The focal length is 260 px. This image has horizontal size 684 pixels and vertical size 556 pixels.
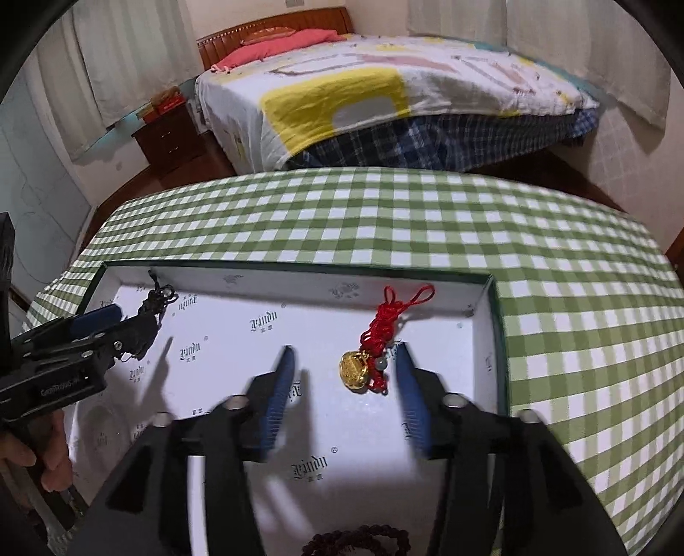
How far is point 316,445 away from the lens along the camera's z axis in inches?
4.51

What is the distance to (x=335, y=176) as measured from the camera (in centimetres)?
27.1

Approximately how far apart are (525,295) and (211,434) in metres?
0.189

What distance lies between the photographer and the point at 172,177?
150.3 centimetres

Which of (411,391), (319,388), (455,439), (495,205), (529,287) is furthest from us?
(495,205)

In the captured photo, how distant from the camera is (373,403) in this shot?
124 mm

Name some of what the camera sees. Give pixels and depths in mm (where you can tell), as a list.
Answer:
- gold bell (355, 370): 128 mm
- brown bead bracelet (359, 543)

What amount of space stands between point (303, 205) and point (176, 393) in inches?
7.86

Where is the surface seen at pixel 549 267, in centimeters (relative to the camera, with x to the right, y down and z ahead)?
(16.2, -1.6, 16.2)

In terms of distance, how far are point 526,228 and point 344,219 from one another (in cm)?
17.0

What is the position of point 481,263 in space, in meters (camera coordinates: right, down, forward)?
(0.101, -0.017, 0.177)

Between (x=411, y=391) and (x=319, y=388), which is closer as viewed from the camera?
(x=411, y=391)

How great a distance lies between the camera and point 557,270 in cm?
15.9

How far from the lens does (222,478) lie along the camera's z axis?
45 millimetres

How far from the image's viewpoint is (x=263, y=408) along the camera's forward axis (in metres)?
0.076

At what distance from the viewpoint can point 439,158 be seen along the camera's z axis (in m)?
0.398

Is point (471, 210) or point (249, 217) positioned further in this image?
point (249, 217)

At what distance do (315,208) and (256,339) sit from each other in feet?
0.467
